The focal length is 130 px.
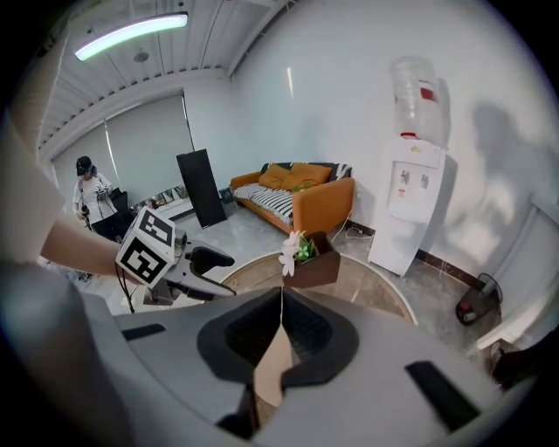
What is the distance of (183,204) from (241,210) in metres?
1.379

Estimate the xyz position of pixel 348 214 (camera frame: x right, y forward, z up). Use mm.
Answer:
(691, 1265, 89)

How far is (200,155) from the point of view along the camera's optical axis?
148.9cm

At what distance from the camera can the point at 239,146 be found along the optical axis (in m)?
2.664

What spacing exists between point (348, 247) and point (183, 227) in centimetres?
251.1

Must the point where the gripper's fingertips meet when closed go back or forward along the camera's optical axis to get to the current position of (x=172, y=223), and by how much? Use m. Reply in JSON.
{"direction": "forward", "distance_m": 0.082}

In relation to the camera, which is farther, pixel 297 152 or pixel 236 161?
pixel 236 161

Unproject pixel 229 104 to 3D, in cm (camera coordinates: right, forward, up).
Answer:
(-112.5, 216.6, 256.5)

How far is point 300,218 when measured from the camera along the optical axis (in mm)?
884

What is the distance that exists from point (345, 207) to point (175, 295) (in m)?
1.305

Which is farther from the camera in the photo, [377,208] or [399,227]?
[377,208]

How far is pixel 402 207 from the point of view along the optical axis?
0.616 meters

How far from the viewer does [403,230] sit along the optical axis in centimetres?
64.3

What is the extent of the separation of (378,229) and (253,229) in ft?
4.344

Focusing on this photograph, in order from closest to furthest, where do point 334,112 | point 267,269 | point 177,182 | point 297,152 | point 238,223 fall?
point 267,269 → point 334,112 → point 297,152 → point 238,223 → point 177,182

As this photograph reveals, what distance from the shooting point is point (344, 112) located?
0.884m

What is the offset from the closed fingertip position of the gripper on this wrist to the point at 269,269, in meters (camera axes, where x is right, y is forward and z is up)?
(-0.038, 0.372, -0.121)

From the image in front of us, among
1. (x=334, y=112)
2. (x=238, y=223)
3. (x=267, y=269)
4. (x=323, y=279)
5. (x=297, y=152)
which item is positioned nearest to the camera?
(x=323, y=279)

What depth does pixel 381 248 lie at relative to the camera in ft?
2.681

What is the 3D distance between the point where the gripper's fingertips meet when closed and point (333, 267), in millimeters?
271

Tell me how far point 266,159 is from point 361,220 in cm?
182.2

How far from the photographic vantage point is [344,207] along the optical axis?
1.166 meters

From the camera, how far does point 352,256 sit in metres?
1.038

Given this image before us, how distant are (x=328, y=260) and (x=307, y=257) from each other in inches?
2.09

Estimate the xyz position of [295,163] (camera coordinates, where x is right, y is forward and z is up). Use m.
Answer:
(0.176, 1.552, 0.737)

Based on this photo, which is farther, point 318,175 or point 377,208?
point 318,175

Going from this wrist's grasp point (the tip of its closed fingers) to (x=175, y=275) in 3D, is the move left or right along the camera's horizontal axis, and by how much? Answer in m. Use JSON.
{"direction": "left", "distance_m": 0.150}
